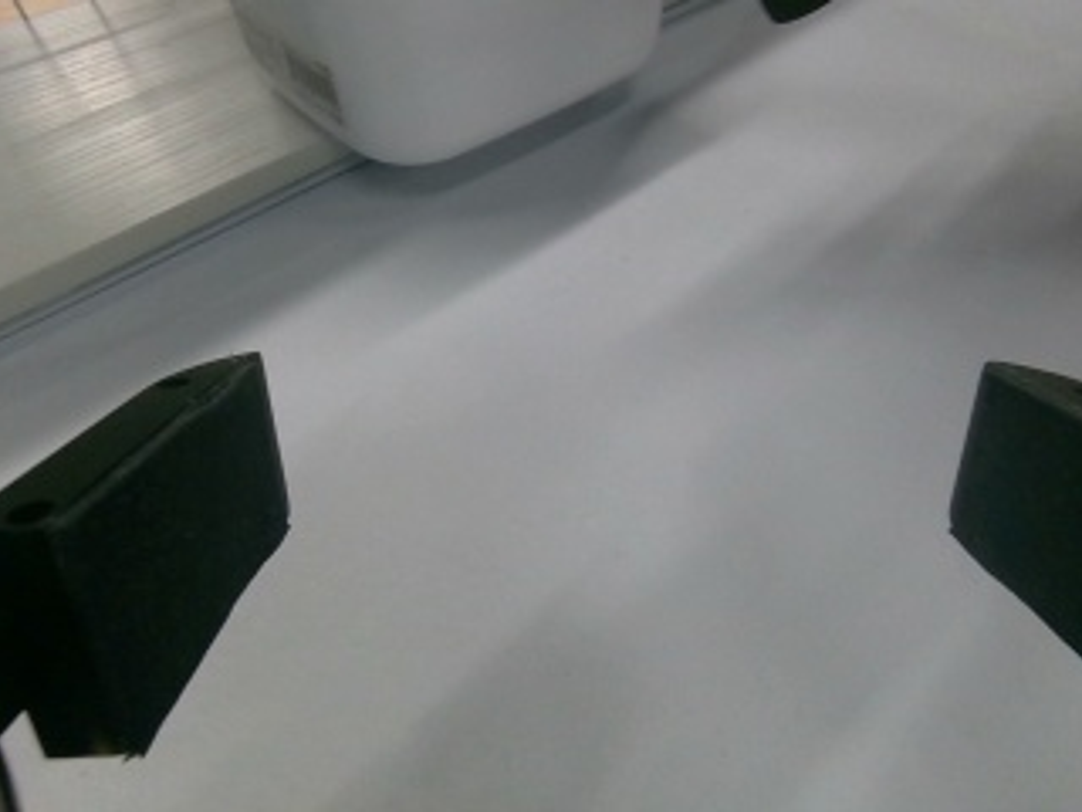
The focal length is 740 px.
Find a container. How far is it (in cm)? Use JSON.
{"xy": [441, 65], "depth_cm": 19.2}
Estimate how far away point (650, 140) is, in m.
0.25
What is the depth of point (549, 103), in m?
0.23
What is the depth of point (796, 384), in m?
0.19
